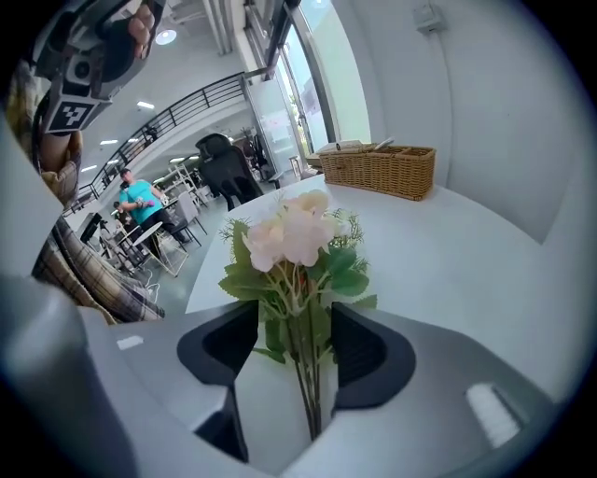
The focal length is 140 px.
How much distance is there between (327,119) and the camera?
1247 mm

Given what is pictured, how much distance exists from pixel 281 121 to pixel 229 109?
2.609 metres

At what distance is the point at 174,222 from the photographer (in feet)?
5.913

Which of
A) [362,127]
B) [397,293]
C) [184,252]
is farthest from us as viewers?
[184,252]

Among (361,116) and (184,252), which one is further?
(184,252)

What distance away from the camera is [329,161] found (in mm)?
384

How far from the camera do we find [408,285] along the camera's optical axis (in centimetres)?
12.6

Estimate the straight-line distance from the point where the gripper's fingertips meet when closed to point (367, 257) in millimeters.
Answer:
125

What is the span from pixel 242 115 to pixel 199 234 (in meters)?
4.240

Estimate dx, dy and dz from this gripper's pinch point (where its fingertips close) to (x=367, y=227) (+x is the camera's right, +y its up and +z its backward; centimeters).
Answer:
(12.7, 6.5, -11.5)

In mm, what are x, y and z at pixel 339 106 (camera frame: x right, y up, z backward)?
(414, 1232, -1061)

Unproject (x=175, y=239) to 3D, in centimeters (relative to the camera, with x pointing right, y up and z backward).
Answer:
(-198.6, -8.0, -193.1)

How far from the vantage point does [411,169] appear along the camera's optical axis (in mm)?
207

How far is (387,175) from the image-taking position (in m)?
0.259

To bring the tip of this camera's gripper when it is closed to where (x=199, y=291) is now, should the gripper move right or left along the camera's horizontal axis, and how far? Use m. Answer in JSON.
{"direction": "left", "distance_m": 0.165}

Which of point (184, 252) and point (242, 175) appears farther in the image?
point (184, 252)

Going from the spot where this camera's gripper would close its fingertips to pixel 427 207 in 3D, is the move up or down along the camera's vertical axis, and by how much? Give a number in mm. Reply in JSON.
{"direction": "up", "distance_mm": 104}

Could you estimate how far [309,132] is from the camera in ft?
6.135

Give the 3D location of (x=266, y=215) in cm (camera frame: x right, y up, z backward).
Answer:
(-8.1, 5.3, -37.9)

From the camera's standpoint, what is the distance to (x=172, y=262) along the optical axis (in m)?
1.816

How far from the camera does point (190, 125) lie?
125.09 inches

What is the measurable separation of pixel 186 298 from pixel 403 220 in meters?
1.838

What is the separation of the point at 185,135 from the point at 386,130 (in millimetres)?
5562

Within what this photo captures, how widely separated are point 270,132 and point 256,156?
1.625 m

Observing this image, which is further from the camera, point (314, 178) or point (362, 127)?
point (362, 127)

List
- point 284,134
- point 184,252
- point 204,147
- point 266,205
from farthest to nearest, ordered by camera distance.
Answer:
point 284,134 → point 184,252 → point 204,147 → point 266,205

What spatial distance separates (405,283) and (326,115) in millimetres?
1722
